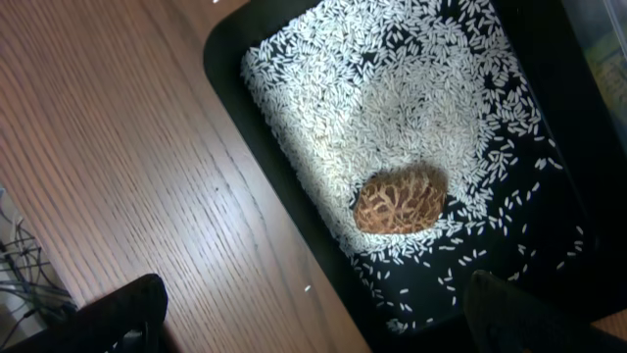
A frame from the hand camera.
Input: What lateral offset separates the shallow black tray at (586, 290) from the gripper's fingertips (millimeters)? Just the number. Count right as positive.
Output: 192
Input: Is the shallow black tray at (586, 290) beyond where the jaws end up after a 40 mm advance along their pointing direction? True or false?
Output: true
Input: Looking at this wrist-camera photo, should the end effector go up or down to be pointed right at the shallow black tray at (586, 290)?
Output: down
